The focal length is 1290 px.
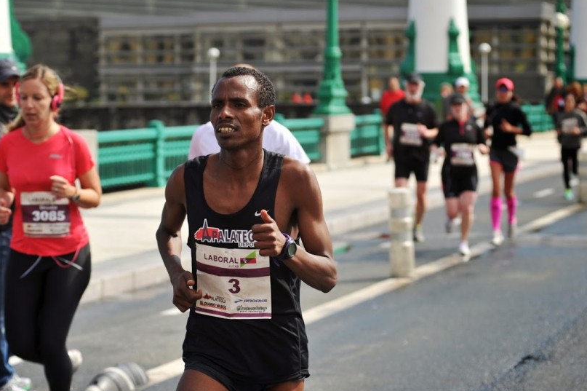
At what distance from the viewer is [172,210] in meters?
4.66

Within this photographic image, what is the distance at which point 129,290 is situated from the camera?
37.2 feet

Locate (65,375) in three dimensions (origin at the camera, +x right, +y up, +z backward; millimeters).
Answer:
(-1078, -848, -6071)

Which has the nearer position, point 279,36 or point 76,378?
point 76,378

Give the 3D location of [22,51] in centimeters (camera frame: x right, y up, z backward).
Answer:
(-419, 223, -1986)

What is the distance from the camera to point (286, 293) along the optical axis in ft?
14.6

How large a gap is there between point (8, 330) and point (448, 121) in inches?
334

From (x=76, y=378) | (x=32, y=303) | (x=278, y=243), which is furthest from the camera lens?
(x=76, y=378)

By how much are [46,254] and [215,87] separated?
216cm

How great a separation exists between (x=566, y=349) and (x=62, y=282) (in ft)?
11.7

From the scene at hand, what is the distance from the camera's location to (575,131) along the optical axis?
1982 cm

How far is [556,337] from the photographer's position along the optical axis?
28.5 feet

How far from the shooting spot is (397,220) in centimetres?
1186

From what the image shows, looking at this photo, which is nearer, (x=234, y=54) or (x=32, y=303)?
(x=32, y=303)

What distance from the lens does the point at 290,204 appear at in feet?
14.6

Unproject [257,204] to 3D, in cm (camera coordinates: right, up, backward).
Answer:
(-12, -3, -438)

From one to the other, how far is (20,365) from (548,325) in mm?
3661

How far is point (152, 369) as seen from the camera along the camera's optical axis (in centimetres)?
788

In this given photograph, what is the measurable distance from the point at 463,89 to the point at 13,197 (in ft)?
31.6

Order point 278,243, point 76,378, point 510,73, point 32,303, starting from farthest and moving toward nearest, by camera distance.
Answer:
point 510,73
point 76,378
point 32,303
point 278,243

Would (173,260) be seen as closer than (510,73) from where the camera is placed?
Yes

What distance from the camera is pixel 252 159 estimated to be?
4430 mm

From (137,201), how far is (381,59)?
5578cm
